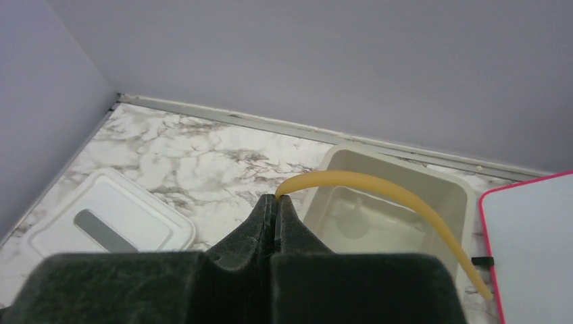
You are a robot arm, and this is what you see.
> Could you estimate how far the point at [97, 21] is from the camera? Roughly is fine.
604 mm
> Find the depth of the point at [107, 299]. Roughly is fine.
31 mm
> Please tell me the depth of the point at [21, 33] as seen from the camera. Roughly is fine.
566 mm
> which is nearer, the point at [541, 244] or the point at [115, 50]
the point at [541, 244]
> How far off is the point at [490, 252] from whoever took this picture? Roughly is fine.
463 mm
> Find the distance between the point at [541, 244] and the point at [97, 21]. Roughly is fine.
888 mm
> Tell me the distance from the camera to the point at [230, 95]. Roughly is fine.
674 mm
